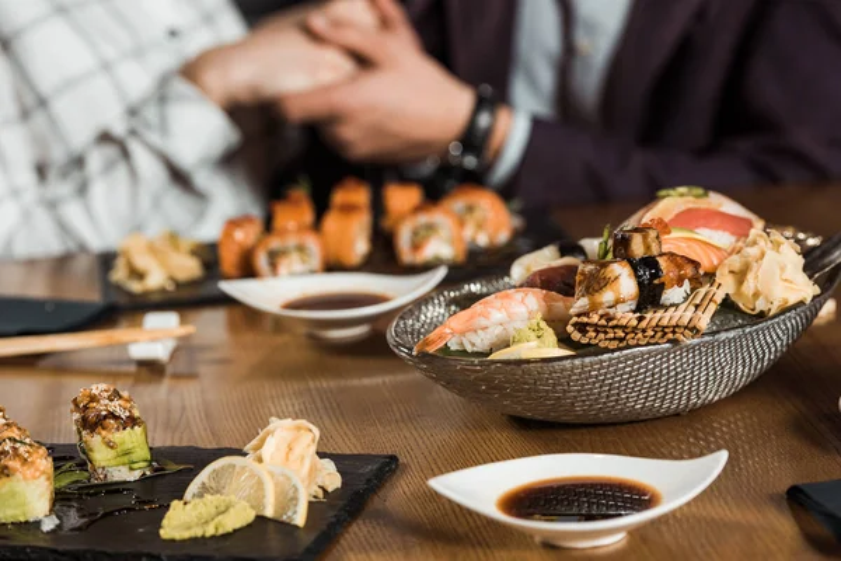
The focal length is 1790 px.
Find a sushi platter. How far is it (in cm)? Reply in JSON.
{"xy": [325, 246], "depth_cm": 119.0}
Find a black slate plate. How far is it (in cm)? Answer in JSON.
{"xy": [376, 264], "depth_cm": 119.3}
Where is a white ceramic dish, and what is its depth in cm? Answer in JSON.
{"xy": [580, 464], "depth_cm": 74.7}
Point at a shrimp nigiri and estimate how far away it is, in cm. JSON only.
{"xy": [496, 320], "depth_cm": 80.7}
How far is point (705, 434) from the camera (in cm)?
81.6
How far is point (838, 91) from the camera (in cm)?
146.8
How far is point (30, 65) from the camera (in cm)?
143.9
